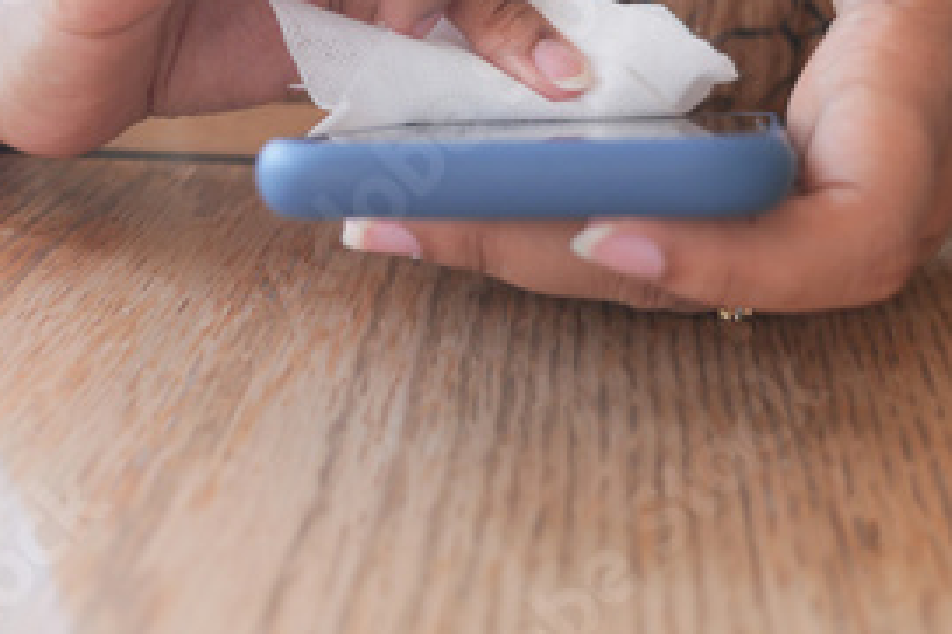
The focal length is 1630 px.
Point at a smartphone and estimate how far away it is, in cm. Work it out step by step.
Location: (537, 173)
Endpoints: (257, 173), (789, 166)
Size in pixels = √((789 − 257)² + (173 − 166)²) = 532 px
Physical size ≈ 7.4 cm
Distance from the camera = focal length × physical size / size in pixels = 1630 × 7.4 / 532 = 22.7 cm
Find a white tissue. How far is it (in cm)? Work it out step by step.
Location: (488, 92)
Endpoints: (299, 68), (733, 64)
Size in pixels = √((733 − 299)² + (68 − 64)²) = 434 px
Physical size ≈ 7.7 cm
Distance from the camera = focal length × physical size / size in pixels = 1630 × 7.7 / 434 = 28.9 cm
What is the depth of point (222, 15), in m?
0.362
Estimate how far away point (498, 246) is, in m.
0.259
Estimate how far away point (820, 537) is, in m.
0.215
